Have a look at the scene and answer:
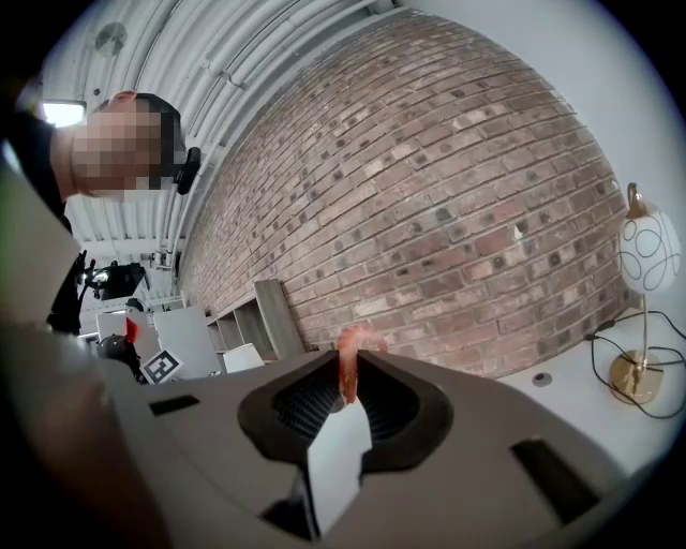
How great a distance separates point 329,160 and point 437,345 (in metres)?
0.751

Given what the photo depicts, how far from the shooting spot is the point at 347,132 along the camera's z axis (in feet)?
1.651

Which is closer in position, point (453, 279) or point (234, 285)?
point (453, 279)

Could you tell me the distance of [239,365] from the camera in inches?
17.30

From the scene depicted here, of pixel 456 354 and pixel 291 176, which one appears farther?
pixel 291 176

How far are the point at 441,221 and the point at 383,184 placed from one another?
0.210 m

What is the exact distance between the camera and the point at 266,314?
59.7cm

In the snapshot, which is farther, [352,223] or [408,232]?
[352,223]

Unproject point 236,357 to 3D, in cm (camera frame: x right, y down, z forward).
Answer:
(-36.5, 28.3, 44.5)

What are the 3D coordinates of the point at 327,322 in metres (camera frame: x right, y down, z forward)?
(-0.072, 0.195, 0.623)

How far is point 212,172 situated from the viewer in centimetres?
118.3

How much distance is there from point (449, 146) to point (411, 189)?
183mm

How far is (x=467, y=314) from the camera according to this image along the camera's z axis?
0.383 meters

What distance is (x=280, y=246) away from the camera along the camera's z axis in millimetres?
719

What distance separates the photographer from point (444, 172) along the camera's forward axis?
1.230 feet

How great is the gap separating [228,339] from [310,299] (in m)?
0.698

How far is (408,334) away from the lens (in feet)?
1.545
